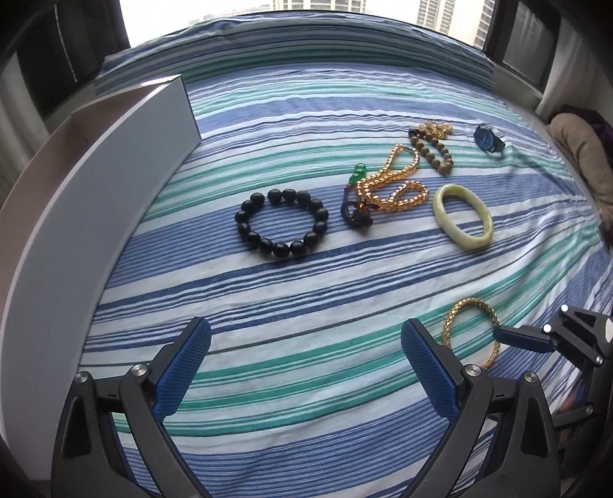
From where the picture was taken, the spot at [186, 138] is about 23.4 centimetres away.
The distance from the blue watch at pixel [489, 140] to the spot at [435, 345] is 37.7 centimetres.
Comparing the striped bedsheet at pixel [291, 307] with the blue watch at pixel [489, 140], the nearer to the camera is the striped bedsheet.
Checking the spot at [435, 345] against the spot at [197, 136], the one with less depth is the spot at [435, 345].
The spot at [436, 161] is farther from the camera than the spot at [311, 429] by 11.3 centimetres.
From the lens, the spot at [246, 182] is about 22.8 centimetres away.
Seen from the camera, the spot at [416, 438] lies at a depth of 12.0 centimetres.
